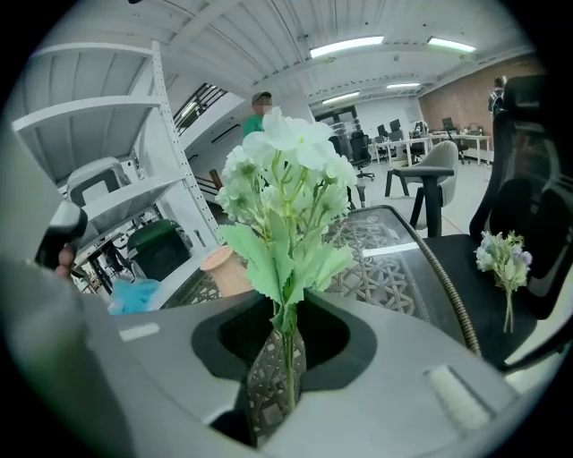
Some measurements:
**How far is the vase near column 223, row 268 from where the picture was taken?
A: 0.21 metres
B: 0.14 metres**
B

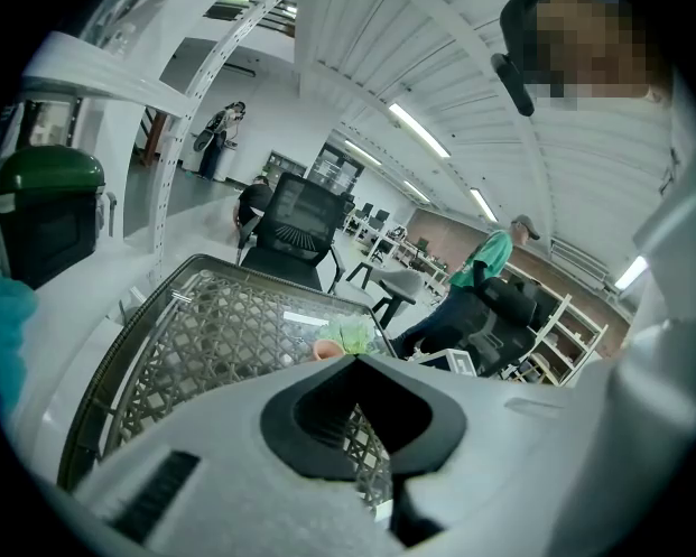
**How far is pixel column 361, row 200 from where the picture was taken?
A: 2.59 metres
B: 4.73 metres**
B

